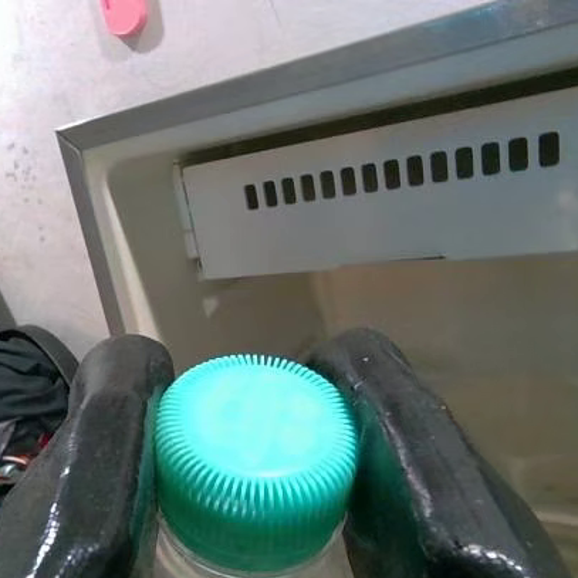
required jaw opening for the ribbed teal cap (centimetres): 2.7
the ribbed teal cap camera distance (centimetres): 7.7
